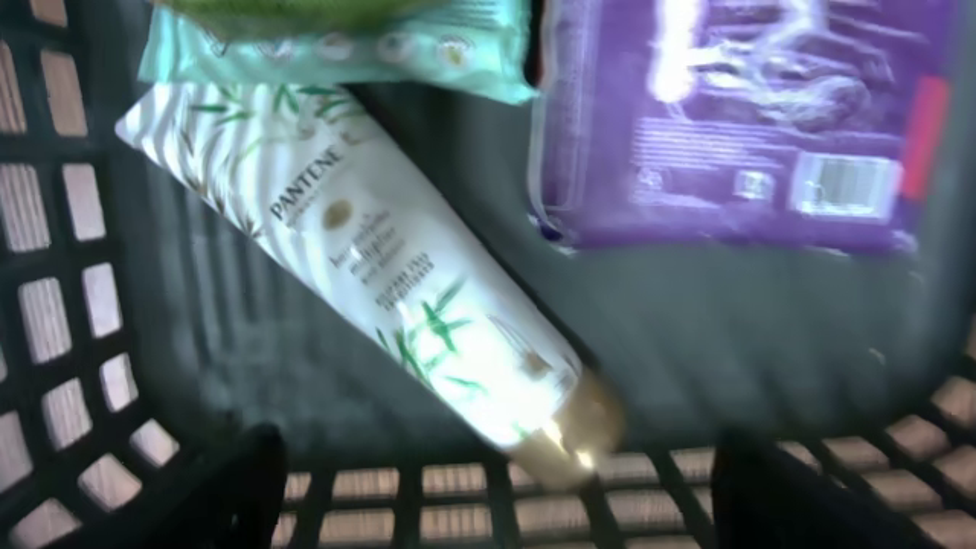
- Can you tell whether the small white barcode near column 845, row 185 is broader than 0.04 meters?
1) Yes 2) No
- 2
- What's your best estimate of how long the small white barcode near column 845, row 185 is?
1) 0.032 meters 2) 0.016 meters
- 1
